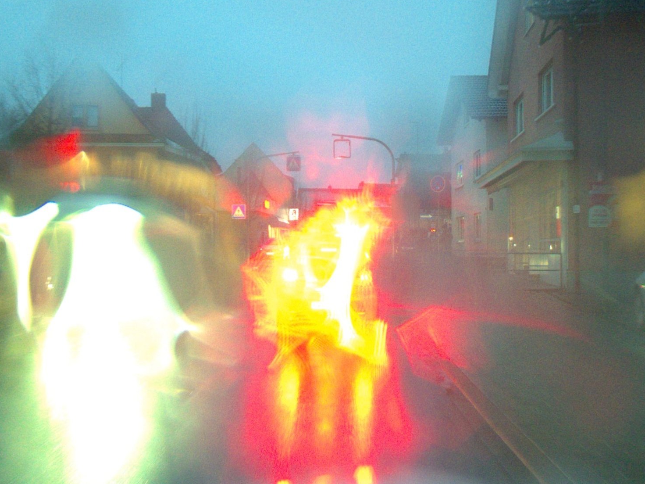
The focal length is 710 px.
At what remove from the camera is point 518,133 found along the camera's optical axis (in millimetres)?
26135

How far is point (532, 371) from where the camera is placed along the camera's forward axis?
319 inches

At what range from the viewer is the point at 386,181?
32.7m

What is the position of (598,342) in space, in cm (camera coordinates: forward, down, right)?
(971, 130, 373)

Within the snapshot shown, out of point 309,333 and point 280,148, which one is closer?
point 309,333

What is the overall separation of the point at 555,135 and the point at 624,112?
70.2 inches

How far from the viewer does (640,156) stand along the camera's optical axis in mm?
18544

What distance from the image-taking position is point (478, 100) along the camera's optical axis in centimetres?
3242

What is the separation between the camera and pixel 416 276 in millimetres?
32621

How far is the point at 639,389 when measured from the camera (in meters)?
6.99

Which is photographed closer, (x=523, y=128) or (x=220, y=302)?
(x=523, y=128)

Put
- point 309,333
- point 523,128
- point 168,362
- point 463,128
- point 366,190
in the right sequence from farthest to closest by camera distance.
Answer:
point 463,128 → point 366,190 → point 523,128 → point 309,333 → point 168,362

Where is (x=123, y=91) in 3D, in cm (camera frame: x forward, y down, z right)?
(4504, -919, -1278)

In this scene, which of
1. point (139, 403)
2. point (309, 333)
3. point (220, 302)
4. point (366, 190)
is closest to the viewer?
point (139, 403)

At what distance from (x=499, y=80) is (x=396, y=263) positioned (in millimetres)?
9370

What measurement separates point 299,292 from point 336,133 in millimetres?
22361

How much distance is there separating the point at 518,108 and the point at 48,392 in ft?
73.2

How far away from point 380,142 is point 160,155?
19.0 m

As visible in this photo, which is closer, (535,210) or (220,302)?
(535,210)

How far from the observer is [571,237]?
61.3 ft

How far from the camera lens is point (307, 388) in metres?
11.0

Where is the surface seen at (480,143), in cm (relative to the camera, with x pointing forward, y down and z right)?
(3287, -432, 727)

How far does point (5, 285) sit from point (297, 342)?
4.87m
